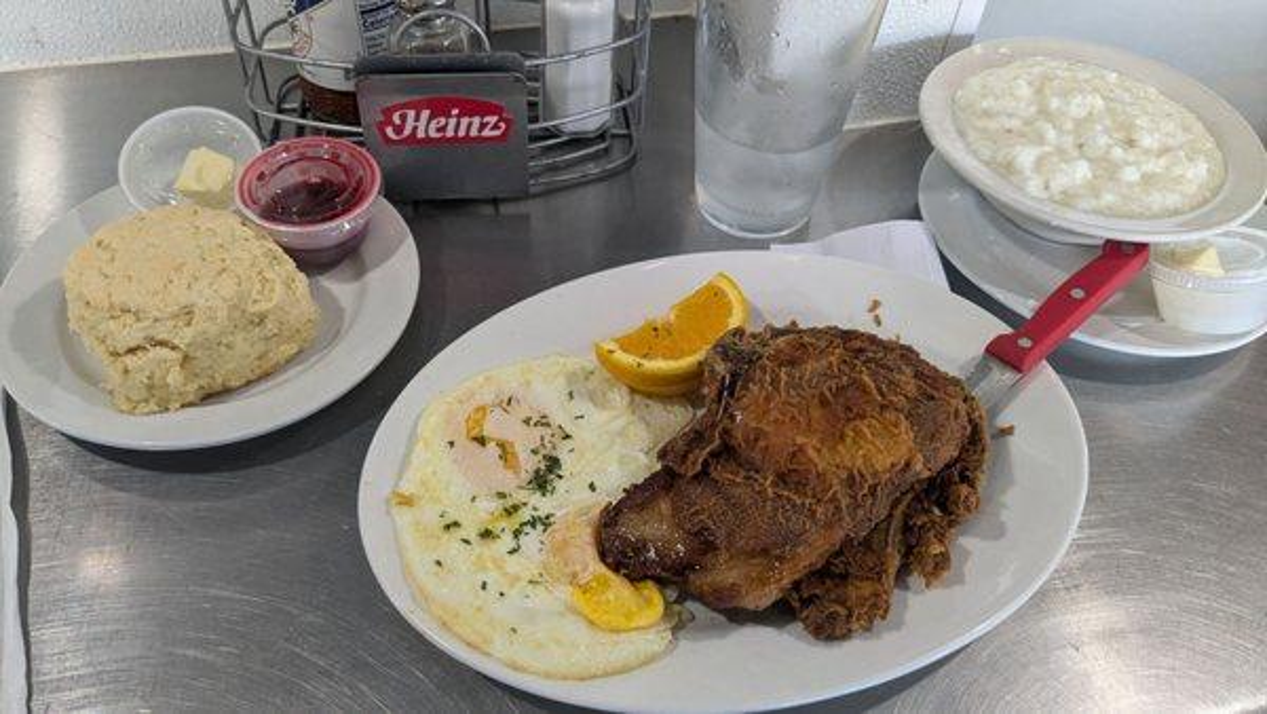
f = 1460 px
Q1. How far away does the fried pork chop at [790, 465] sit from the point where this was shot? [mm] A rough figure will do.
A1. 541 mm

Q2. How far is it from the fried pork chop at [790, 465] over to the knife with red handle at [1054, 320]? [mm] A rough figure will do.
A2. 152 mm

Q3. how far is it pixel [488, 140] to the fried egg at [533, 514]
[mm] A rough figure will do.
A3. 194 mm

